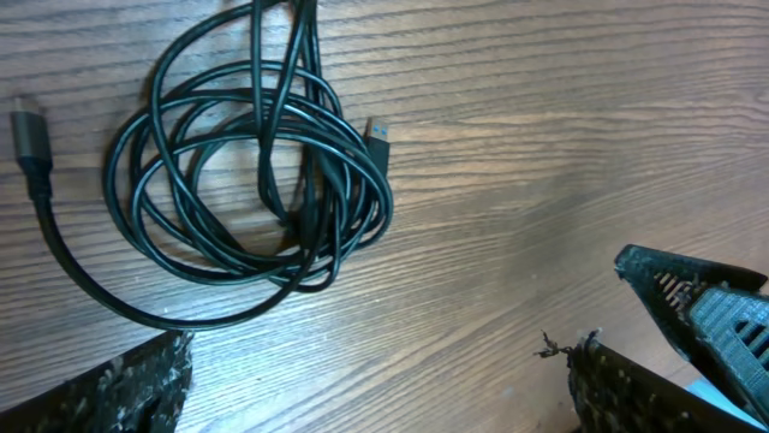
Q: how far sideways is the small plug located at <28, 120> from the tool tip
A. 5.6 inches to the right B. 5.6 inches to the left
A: B. 5.6 inches to the left
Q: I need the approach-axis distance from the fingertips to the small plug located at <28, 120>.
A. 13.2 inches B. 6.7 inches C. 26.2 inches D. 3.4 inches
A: D. 3.4 inches
